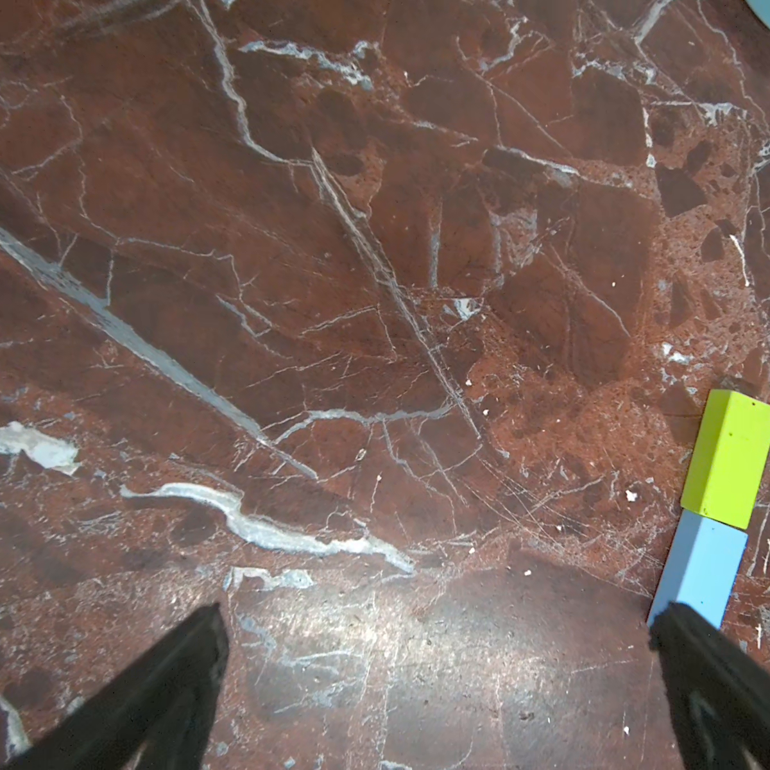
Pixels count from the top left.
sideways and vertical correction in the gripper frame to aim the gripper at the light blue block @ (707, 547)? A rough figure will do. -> 131 millimeters right, then 75 millimeters down
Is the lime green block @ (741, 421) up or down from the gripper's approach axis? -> down
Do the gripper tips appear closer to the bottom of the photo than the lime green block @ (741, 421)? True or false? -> true
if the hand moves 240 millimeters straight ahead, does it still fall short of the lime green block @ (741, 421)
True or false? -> false
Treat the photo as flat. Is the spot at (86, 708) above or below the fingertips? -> below
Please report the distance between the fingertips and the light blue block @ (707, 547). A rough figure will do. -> 177 millimeters
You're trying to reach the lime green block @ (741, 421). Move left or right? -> right
